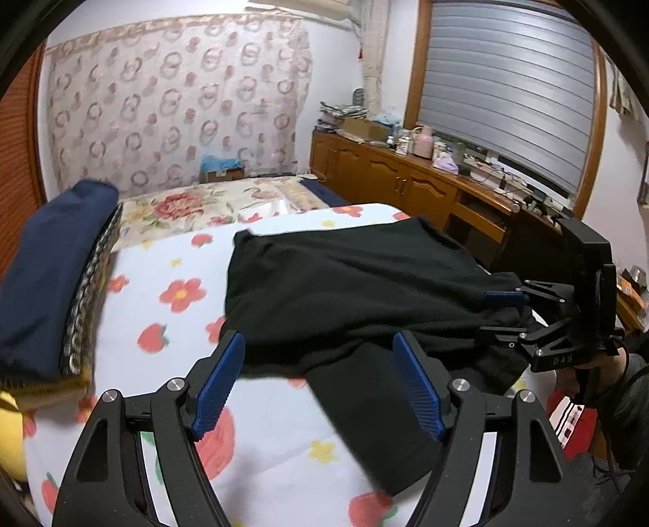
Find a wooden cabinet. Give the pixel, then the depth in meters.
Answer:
(406, 178), 1.401 meters

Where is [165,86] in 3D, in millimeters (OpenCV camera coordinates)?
(-1109, -1353, 1188)

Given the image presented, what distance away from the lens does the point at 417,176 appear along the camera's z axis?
1.328 metres

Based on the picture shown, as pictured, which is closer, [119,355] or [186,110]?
[119,355]

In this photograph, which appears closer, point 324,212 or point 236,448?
point 236,448

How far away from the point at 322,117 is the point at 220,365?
233.0 centimetres

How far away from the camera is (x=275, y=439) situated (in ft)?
0.504

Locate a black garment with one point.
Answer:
[349,284]

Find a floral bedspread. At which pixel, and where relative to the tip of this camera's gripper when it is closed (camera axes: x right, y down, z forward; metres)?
(195, 206), offset (-0.569, -0.340, 0.911)

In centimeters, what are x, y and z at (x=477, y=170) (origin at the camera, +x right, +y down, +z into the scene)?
(103.7, -66.0, 128.0)

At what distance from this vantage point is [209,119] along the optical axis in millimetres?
1552

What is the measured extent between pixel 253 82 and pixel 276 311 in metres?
2.063

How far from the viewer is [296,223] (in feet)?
1.338

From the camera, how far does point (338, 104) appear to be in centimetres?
194.3

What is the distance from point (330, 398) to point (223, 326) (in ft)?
0.377

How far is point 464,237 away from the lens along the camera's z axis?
137.7cm

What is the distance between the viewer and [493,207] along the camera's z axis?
109.2cm

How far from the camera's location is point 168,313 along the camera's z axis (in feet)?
0.754

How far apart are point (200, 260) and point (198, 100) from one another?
1845mm
